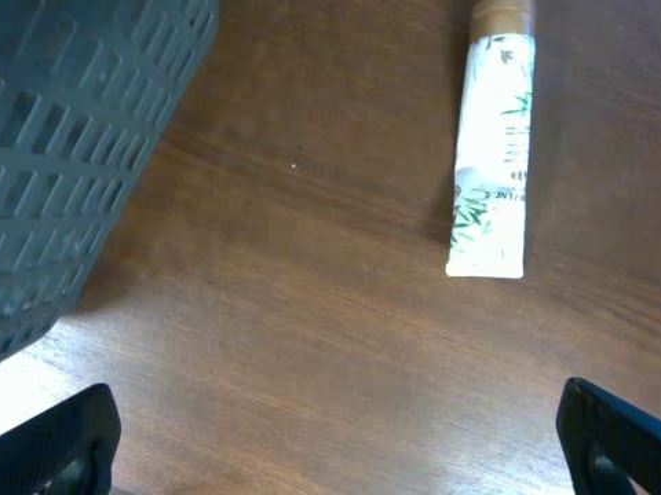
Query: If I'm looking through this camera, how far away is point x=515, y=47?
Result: approx. 31.8 cm
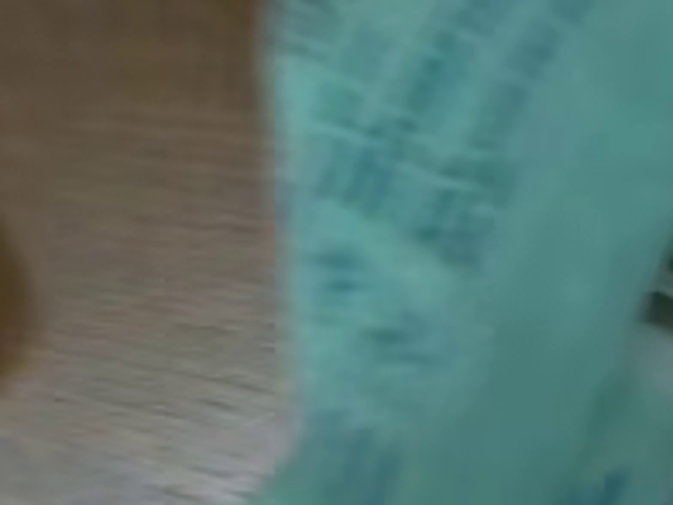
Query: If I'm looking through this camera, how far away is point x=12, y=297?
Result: approx. 20.1 cm
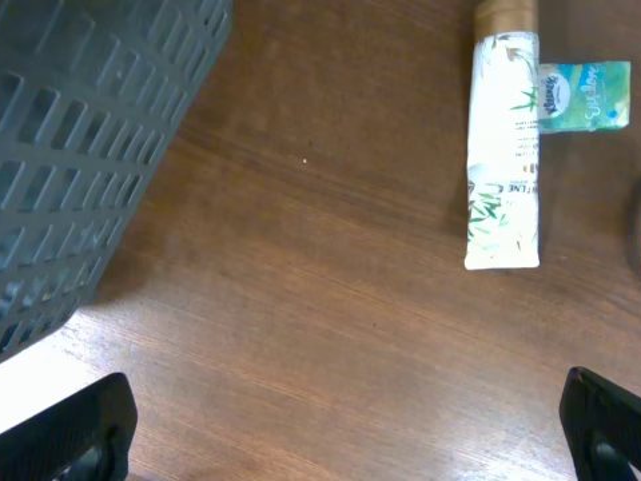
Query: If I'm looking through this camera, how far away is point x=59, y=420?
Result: approx. 7.8 cm
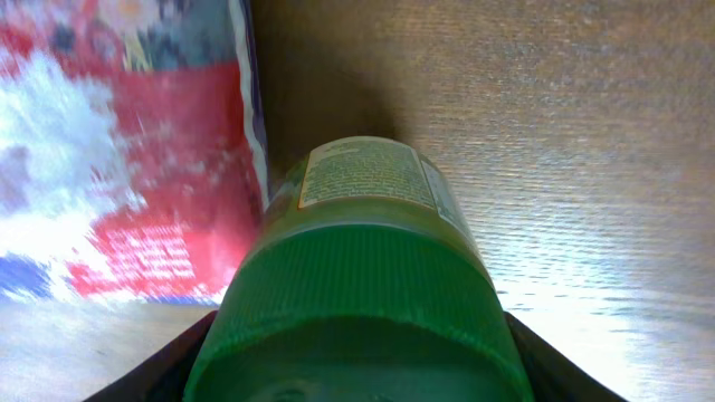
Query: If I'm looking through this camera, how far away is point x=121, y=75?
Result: approx. 10.2 cm
